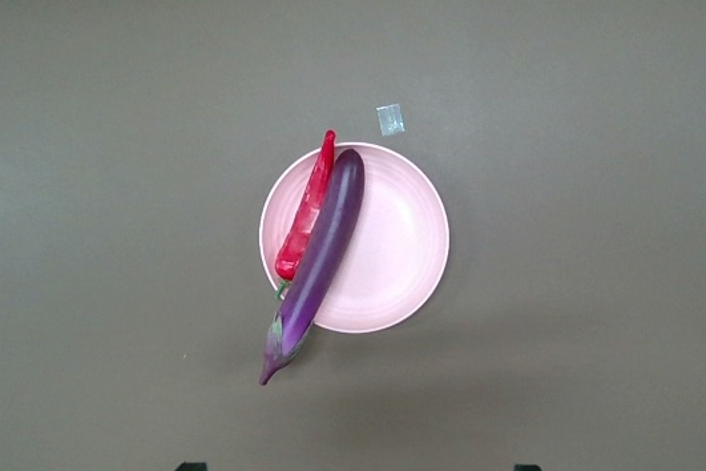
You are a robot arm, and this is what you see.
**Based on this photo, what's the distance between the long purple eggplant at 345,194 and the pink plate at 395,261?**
The pink plate at 395,261 lies at a distance from the long purple eggplant at 345,194 of about 9.1 cm.

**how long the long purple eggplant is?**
Measured end to end, the long purple eggplant is approximately 23.4 cm.

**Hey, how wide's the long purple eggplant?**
The real-world width of the long purple eggplant is close to 3.4 cm.

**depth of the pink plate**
The estimated depth of the pink plate from the camera is 54.9 cm.

